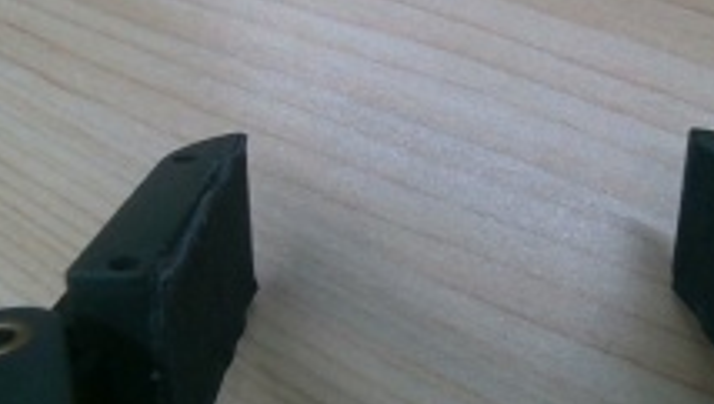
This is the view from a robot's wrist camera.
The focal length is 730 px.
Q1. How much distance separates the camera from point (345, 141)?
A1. 12.0 cm

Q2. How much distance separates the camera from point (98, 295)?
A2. 6.4 cm

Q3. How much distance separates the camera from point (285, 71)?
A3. 12.7 cm

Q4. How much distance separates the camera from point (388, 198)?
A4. 11.5 cm

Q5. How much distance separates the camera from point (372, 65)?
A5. 12.5 cm

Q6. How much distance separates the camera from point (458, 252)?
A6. 11.0 cm

